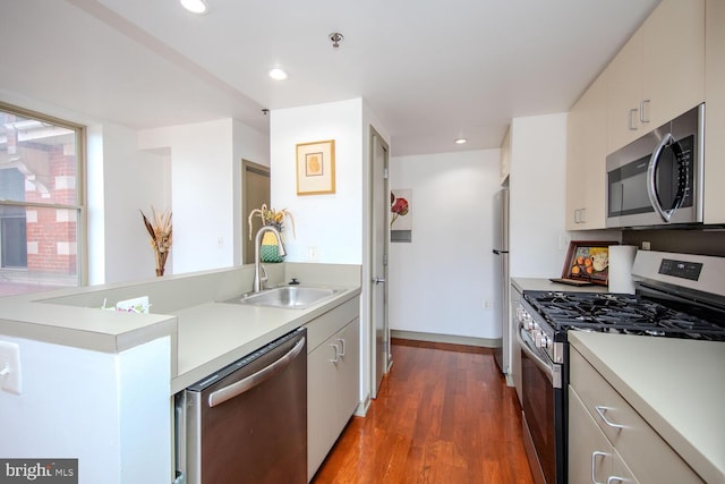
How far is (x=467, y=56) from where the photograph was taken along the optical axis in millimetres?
1665

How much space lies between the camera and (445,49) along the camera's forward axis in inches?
63.0

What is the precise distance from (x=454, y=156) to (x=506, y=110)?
1226 mm

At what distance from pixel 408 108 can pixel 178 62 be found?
64.1 inches

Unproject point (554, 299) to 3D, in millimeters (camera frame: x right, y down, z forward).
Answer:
(1053, 317, 1672)

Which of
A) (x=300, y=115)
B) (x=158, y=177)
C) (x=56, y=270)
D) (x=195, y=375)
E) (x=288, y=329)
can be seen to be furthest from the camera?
(x=158, y=177)

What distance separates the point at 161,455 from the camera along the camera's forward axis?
74 centimetres

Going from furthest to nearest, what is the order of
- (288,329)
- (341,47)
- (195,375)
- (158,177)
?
(158,177), (341,47), (288,329), (195,375)

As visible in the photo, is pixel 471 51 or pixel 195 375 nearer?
pixel 195 375

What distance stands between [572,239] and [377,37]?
2.11 metres

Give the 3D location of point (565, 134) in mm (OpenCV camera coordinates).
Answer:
(1636, -866, 2453)

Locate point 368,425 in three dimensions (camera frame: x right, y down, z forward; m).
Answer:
(0.04, 1.25, 2.08)

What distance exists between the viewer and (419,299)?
3.78 m

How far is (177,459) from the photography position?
81 centimetres

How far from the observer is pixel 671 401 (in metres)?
0.69

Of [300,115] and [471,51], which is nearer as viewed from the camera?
[471,51]

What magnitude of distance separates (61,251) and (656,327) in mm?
4505

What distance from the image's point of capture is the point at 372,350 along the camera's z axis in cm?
235

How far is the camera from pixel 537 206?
251 centimetres

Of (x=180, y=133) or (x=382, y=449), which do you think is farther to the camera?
(x=180, y=133)

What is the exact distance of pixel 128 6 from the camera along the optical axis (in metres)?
1.30

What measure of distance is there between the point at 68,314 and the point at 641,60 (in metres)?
2.33

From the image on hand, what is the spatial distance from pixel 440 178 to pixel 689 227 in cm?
265
